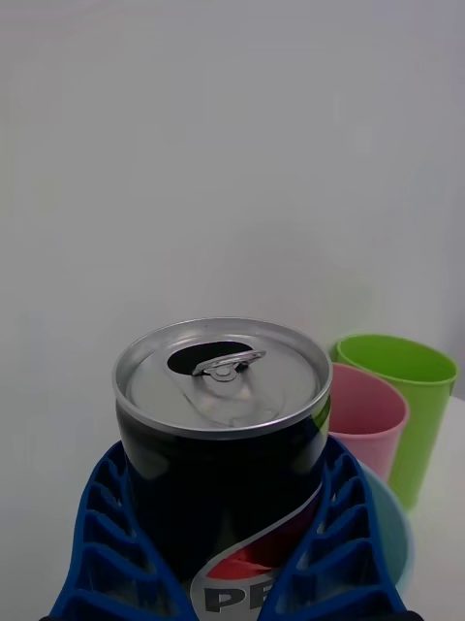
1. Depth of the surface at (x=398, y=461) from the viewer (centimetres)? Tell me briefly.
Maybe 51.4 cm.
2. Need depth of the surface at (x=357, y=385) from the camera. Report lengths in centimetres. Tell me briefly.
That's 48.8 cm.
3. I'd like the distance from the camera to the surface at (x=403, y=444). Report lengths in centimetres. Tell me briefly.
It's roughly 50.6 cm from the lens.
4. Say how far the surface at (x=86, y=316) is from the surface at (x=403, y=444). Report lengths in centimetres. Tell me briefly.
Just about 43.5 cm.
